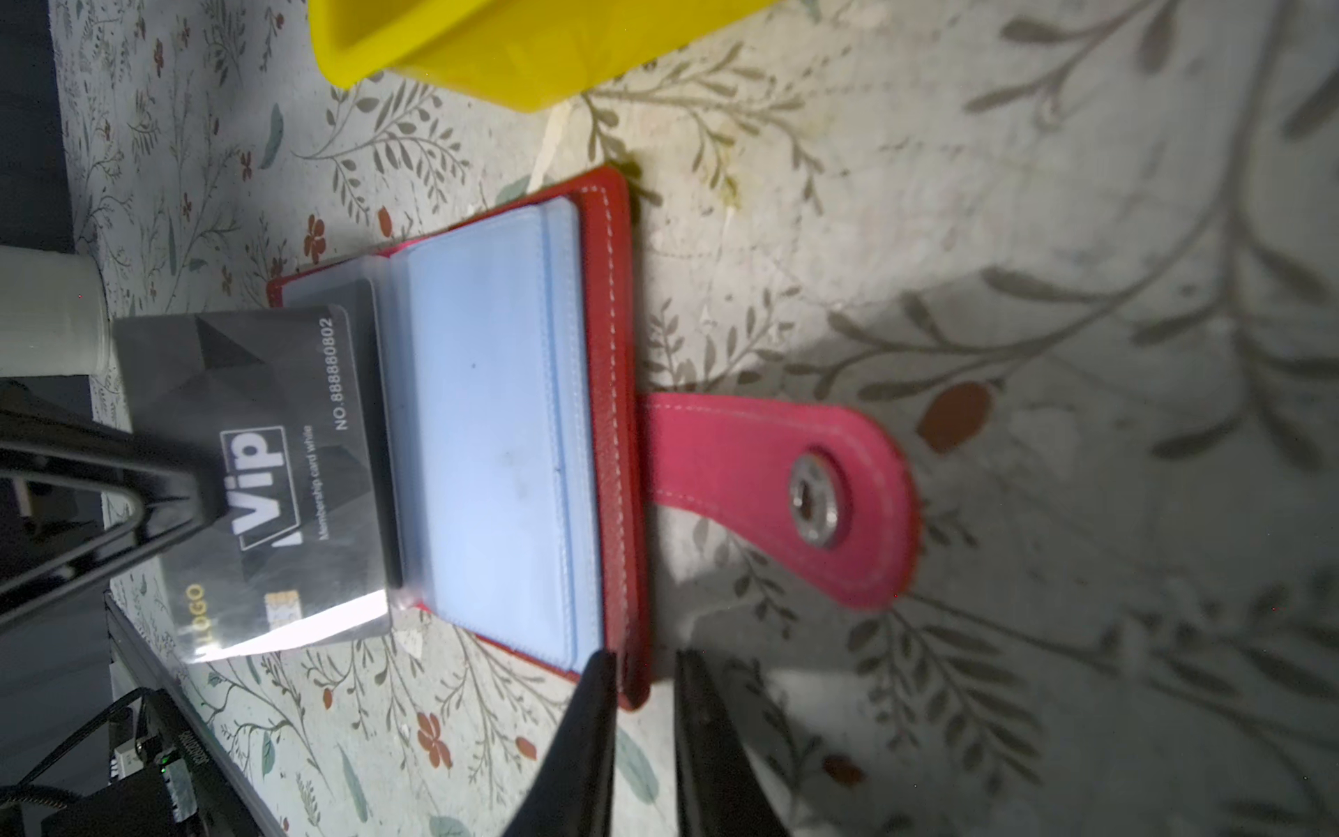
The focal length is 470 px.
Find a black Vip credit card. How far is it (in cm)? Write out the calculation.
Location: (239, 381)
Edge pixels: (232, 312), (298, 646)
Apparent span = √((298 − 232)² + (646 − 312)²) = 340 px
True span ≈ 8.3 cm
Depth = focal length × true span ÷ apparent span = 470 × 8.3 ÷ 340 = 11.5 cm
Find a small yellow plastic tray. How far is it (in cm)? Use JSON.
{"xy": [518, 54], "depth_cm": 7.8}
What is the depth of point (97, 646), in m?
0.476
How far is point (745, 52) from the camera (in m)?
0.081
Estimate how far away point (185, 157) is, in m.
0.240
